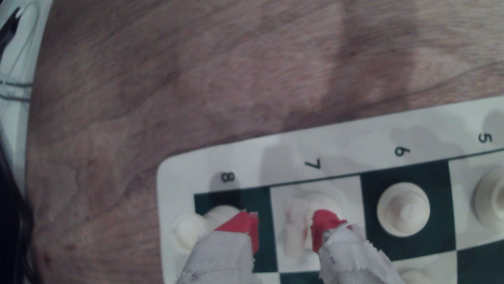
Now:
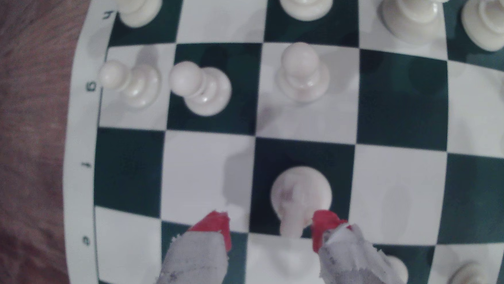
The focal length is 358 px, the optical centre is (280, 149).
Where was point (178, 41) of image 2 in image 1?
[280, 272]
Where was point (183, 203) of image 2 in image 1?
out of view
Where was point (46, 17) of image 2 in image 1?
[105, 221]
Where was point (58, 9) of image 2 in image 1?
[117, 215]
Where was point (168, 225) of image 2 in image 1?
out of view
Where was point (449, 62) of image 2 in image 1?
out of view
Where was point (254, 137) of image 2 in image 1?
out of view
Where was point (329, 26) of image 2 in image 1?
[428, 238]
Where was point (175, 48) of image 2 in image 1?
[279, 279]
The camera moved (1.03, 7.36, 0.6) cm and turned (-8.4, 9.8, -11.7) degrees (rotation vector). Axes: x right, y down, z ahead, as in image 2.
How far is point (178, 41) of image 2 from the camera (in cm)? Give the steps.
Match in image 1: (280, 272)
Lens distortion: too large to triangulate
Depth by eye ~ 14.0 cm
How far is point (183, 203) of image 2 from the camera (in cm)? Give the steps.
Match in image 1: out of view, so can't triangulate
Depth by eye ~ 13.8 cm
